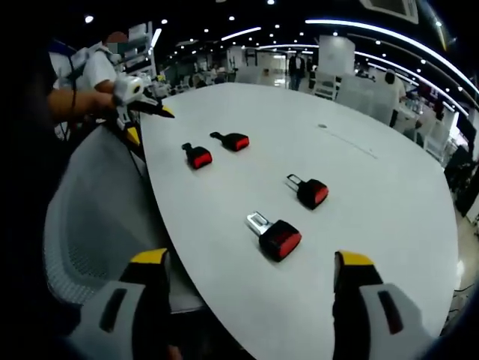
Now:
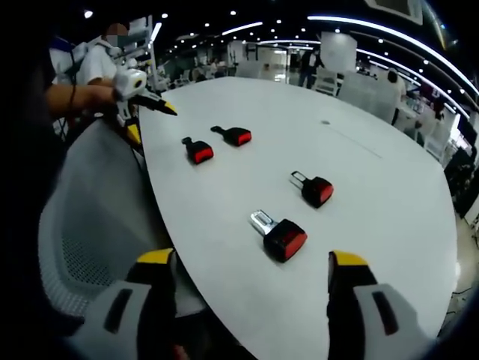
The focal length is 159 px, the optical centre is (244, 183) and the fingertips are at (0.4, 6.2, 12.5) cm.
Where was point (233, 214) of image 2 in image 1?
[230, 216]
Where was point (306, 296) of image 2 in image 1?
[302, 295]
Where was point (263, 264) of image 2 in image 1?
[258, 263]
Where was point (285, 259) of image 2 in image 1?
[280, 259]
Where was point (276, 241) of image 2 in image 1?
[272, 241]
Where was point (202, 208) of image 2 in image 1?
[201, 210]
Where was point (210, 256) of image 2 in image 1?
[208, 256]
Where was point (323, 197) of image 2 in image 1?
[318, 199]
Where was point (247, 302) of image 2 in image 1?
[243, 301]
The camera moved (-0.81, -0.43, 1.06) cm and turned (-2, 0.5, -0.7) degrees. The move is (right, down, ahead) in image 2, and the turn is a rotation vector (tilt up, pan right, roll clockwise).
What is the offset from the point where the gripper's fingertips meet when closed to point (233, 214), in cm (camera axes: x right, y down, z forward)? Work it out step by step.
Same point in image 1: (230, 216)
Lens distortion: small
With the camera's turn undone = (230, 216) rotated by (2, -0.5, 0.7) degrees = (228, 210)
Parallax in x = 228 - 233 = -5 px, too small to triangulate
Depth by eye: about 25.8 cm
Right of the camera = (x - centre x) * depth / focal length = (233 - 244) * 25.8 / 159 = -1.8 cm
Down from the camera = (y - centre y) * depth / focal length = (214 - 183) * 25.8 / 159 = 5.0 cm
Offset = (right, down, depth) - fingertips = (-1.8, 5.0, 25.8) - (0.4, 6.2, 12.5) = (-2.2, -1.2, 13.3) cm
Would closing now pinch that exact spot? no
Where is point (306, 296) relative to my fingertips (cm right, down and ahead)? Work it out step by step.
Same point in image 1: (302, 295)
Lens distortion: too large to triangulate
Depth by eye: about 15.6 cm
Right of the camera: about 8.1 cm
Down from the camera: about 14.7 cm
Offset = (right, down, depth) - fingertips = (8.1, 14.7, 15.6) - (0.4, 6.2, 12.5) = (7.7, 8.5, 3.1) cm
Would closing now pinch that exact spot? no
